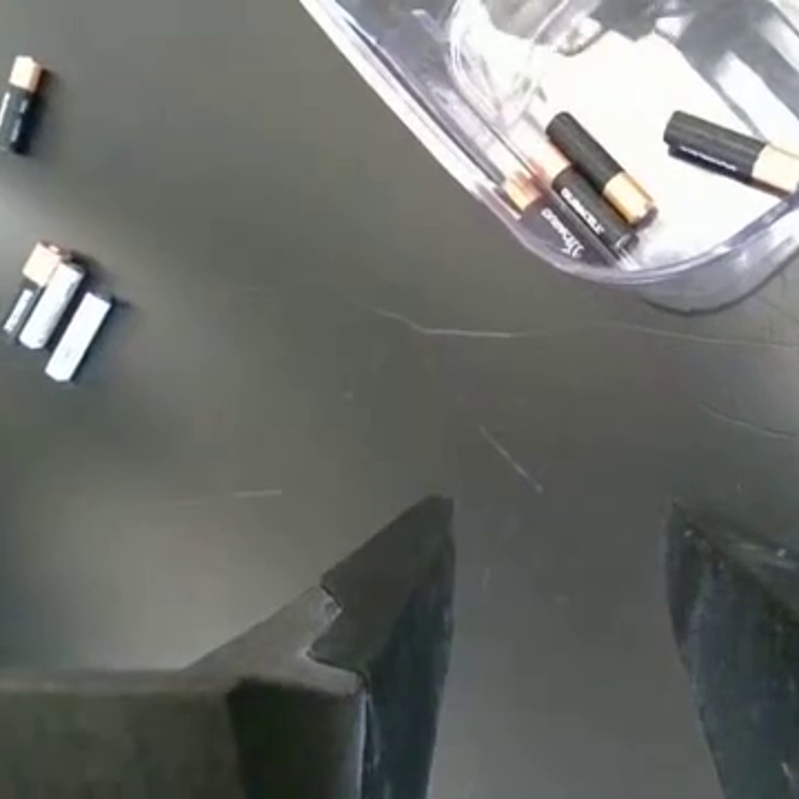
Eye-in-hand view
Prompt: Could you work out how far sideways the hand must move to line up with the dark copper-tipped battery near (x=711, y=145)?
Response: 2.4 inches to the right

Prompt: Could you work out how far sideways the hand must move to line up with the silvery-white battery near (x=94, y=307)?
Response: 7.0 inches to the left

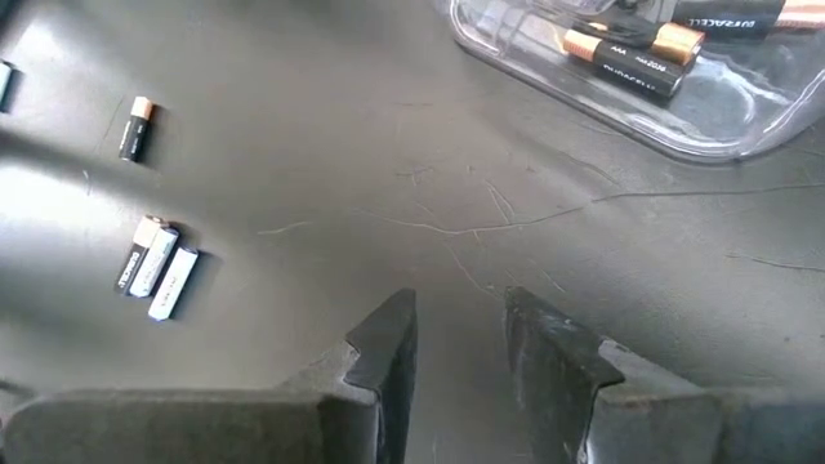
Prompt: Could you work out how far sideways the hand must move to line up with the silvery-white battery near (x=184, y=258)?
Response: 5.4 inches to the left

